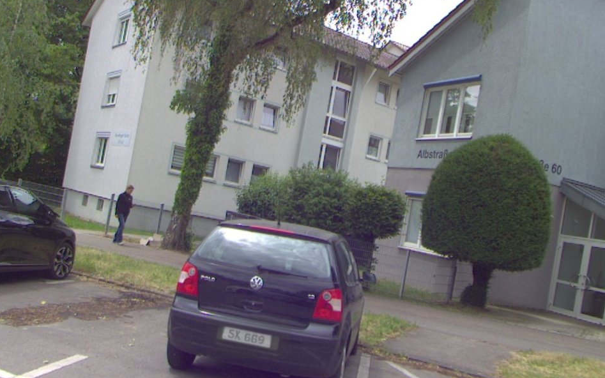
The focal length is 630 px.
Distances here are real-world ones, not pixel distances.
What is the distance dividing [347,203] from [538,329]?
16.7 ft

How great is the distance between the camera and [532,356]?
904cm

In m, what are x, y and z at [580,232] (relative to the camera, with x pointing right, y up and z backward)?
(8.01, -1.22, -18.45)

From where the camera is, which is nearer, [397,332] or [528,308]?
[397,332]

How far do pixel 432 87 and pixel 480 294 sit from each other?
750 cm

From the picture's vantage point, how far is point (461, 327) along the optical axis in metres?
11.0

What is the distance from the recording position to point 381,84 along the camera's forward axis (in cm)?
3154

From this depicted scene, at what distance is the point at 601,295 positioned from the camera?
733 inches

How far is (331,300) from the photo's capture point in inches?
207

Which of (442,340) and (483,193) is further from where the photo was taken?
(483,193)

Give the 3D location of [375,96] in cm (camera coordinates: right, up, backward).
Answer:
(353, 433, -3092)

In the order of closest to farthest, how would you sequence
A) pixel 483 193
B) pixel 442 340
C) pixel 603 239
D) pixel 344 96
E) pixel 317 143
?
pixel 442 340, pixel 483 193, pixel 603 239, pixel 317 143, pixel 344 96

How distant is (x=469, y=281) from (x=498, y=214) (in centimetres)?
411

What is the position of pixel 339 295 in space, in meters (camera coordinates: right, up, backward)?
(0.31, -0.87, -5.31)

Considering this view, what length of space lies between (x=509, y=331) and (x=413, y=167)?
9336 mm

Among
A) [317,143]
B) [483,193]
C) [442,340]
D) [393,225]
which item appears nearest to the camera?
[442,340]

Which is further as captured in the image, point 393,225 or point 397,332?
point 393,225

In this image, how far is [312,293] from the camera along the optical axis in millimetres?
5204

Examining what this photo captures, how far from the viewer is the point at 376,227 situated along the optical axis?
1474 cm

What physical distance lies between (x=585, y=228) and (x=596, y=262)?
1103 millimetres

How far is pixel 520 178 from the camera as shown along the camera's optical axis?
45.3 ft

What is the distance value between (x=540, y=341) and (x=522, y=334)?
63 centimetres

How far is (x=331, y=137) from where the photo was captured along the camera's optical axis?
96.6ft
